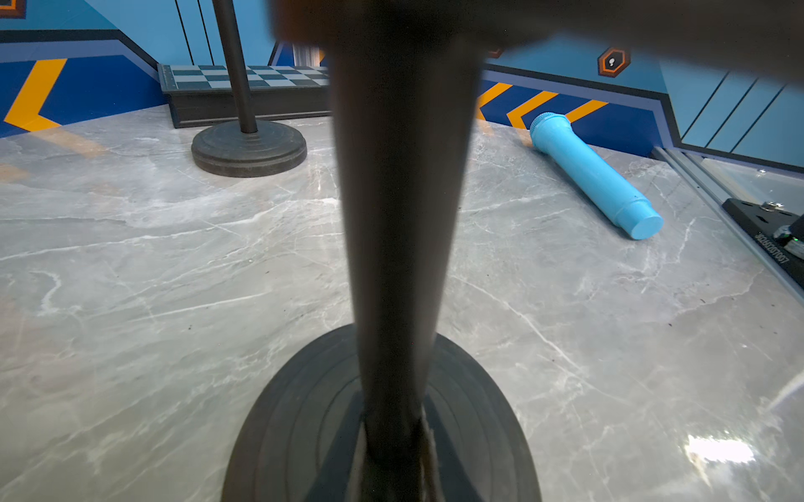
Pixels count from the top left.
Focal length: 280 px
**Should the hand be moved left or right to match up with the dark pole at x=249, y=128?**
left

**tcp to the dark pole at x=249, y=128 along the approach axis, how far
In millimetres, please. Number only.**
253

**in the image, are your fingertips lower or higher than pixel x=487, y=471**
higher

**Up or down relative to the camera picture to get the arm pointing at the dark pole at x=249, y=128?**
up

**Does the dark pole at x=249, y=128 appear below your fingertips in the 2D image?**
no

